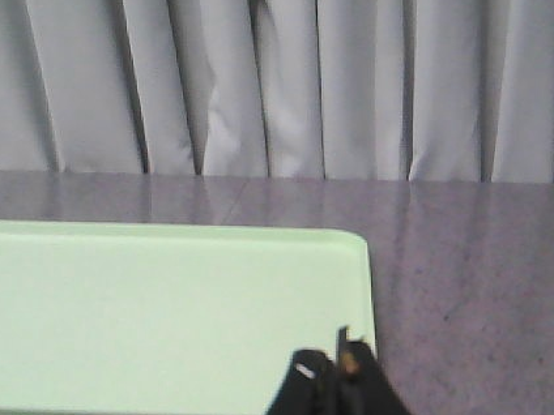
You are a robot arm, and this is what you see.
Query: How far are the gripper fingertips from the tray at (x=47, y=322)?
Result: 34.9 cm
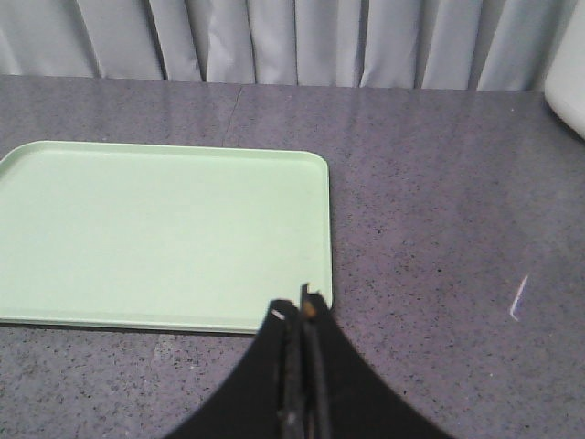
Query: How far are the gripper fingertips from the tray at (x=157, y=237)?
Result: 34.5 cm
